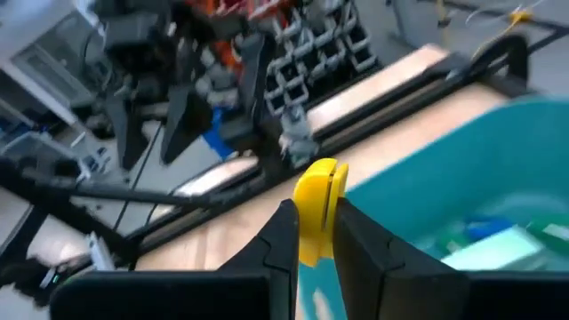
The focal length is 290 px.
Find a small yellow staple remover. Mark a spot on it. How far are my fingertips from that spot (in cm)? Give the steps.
Where the fingertips would meet: pixel (313, 210), depth: about 10.9 cm
Small yellow staple remover: pixel (317, 204), depth: about 10.1 cm
Ahead = object depth - fingertip depth = 10.1 - 10.9 = -0.8 cm
Right of the fingertips: about 0.1 cm
Down from the fingertips: about -0.3 cm
Distance = sqrt(ahead^2 + right^2 + down^2) = sqrt((-0.8)^2 + 0.1^2 + (-0.3)^2) = 0.9 cm
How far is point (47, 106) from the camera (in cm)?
410.3
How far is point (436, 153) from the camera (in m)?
0.28
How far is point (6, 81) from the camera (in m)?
3.87
